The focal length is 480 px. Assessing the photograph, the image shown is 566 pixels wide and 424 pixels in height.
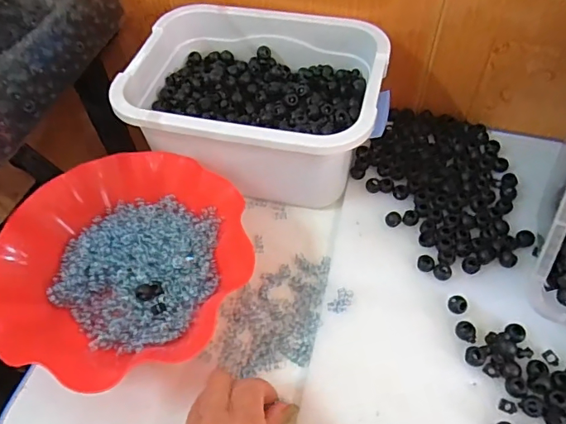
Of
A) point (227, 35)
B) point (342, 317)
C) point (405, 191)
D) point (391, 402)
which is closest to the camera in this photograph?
point (391, 402)

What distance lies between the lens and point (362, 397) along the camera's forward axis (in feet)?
1.274

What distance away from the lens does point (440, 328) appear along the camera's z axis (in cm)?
41.8

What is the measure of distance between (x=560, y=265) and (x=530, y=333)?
3.08 inches

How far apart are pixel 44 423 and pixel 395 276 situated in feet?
1.066

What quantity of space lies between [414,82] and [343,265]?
0.243 meters

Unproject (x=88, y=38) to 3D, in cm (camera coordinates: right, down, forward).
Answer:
(-20.9, -18.7, 50.1)

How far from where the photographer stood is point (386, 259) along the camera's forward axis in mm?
456

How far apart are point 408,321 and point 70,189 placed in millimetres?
347

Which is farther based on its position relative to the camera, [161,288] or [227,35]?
[227,35]

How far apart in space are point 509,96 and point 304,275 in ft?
1.010

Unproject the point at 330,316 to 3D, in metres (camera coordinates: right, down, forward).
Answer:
(0.042, 0.093, 0.426)

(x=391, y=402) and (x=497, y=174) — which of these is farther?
(x=497, y=174)

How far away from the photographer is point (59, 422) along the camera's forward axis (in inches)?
15.30

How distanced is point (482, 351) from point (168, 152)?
332 millimetres

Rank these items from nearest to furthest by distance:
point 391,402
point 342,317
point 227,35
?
point 391,402, point 342,317, point 227,35

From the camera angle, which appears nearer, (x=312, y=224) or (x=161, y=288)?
(x=161, y=288)

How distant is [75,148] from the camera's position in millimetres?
1025

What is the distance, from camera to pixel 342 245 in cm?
47.1

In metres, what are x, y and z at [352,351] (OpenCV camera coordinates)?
(0.059, 0.118, 0.410)

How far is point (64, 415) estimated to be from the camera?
0.392 m

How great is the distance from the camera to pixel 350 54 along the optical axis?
1.716ft

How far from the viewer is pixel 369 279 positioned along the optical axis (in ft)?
1.455
